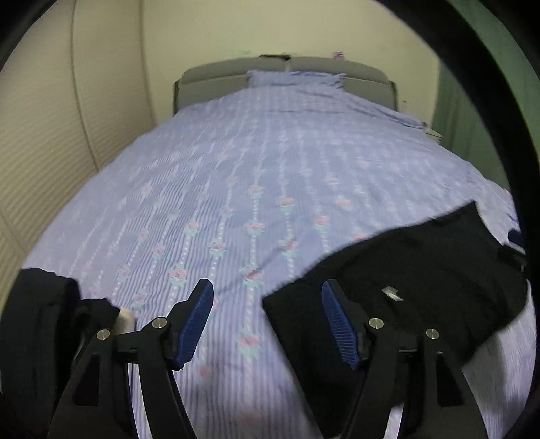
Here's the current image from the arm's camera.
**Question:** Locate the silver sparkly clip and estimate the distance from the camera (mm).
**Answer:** no silver sparkly clip in view

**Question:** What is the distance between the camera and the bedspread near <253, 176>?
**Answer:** about 425 mm

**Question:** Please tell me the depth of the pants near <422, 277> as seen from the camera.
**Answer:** about 209 mm

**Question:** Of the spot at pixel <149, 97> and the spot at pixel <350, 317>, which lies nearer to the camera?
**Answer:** the spot at pixel <350, 317>

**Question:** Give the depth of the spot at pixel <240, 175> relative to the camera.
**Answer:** about 430 mm

